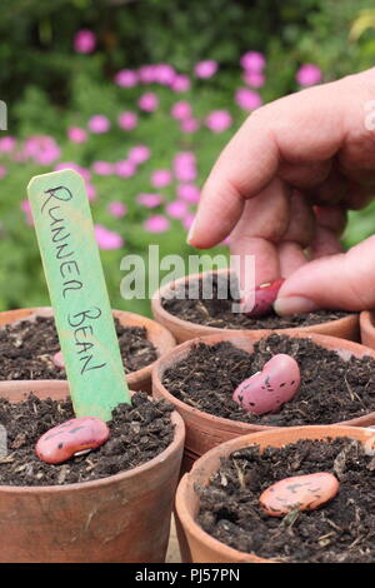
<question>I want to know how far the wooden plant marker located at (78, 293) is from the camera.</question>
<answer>About 42.0 centimeters</answer>
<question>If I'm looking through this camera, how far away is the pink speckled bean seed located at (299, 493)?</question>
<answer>About 38.7 centimeters</answer>
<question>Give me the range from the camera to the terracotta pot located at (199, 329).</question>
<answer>About 49.5 centimeters</answer>
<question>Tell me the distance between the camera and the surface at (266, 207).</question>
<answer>About 54.6 centimeters</answer>
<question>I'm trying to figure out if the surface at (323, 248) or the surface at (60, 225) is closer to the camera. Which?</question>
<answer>The surface at (60, 225)</answer>
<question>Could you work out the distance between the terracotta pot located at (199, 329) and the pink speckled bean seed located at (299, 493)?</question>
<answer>About 11.9 centimeters</answer>
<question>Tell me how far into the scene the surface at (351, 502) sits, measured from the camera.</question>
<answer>About 38.9 centimeters</answer>
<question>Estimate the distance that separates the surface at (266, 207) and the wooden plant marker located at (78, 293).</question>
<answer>About 14.5 centimeters</answer>
